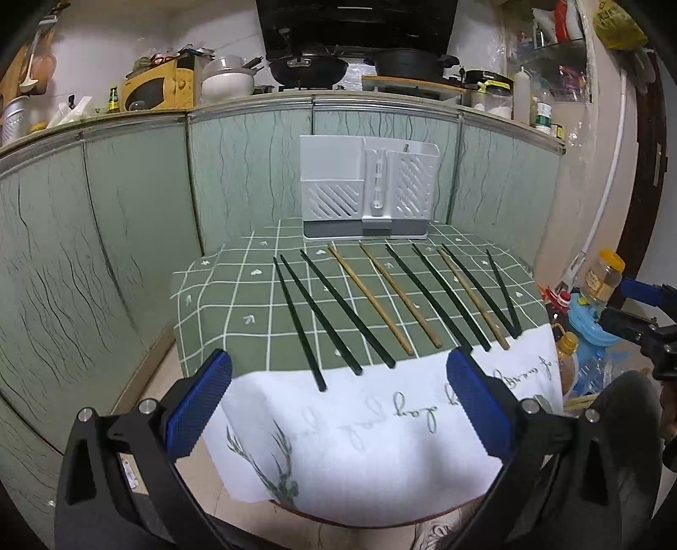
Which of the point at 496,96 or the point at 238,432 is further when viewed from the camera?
the point at 496,96

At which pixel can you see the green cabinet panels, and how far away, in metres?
(127, 237), 0.526 metres

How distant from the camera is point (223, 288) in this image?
1.057ft

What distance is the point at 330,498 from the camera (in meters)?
0.15

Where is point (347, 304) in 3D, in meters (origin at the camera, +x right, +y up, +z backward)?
(0.011, -0.029, -0.308)

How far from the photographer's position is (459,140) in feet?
2.12

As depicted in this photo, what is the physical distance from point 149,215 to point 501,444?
0.86 m

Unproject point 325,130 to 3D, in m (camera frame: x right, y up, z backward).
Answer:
(-0.038, 0.447, -0.686)

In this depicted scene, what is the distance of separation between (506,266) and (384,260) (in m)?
0.24

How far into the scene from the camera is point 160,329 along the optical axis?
69.7 cm

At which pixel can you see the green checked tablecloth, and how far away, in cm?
(224, 305), 29.2 cm

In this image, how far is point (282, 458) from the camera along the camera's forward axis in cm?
18.6

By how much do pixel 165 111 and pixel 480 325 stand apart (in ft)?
3.15

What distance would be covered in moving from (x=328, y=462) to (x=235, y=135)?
872 millimetres

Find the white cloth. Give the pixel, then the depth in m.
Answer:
[364,440], 0.168 m

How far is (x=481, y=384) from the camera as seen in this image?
0.254ft

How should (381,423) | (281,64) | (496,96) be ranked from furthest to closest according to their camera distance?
(281,64)
(496,96)
(381,423)

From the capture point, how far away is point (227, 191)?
0.81 meters

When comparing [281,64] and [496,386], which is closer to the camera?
[496,386]

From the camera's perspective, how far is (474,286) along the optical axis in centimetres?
35.0
